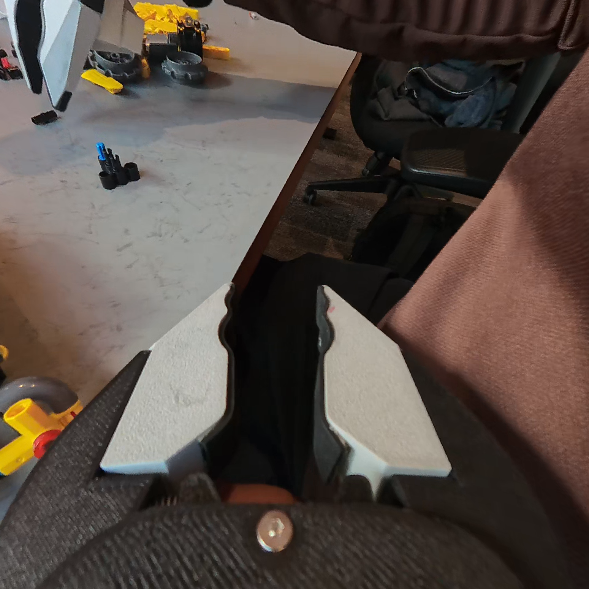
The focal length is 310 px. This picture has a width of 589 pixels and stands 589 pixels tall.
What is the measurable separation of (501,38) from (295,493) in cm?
36.1

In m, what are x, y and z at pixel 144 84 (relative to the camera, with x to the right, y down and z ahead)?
(-0.131, -0.179, 0.272)

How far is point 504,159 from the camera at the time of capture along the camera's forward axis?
11.23 inches

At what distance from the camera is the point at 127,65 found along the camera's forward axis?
10.19 inches

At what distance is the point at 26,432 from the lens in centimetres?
7.9

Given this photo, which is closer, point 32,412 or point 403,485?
point 403,485

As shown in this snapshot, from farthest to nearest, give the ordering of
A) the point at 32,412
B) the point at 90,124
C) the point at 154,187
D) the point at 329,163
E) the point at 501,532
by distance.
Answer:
the point at 329,163 > the point at 90,124 > the point at 154,187 > the point at 32,412 > the point at 501,532

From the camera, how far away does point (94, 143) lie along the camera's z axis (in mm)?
210

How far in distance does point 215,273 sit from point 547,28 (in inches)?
12.57

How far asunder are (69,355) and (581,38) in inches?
16.19

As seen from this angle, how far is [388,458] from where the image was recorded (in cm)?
6.3

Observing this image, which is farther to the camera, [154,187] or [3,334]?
[154,187]

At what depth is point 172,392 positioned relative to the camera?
0.076 metres

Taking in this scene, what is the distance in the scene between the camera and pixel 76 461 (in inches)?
2.31

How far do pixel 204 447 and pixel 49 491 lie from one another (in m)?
0.029

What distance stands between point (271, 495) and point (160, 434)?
68 millimetres

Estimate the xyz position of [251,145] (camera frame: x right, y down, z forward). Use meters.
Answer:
(-0.034, -0.113, 0.242)

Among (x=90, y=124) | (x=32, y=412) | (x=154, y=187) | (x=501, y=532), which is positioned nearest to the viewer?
(x=501, y=532)

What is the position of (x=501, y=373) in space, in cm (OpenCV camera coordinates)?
(8.0, 3.2, 12.3)

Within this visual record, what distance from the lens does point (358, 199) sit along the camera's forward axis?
1.420 m

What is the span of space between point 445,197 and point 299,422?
4.660 feet

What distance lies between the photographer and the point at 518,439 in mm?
109
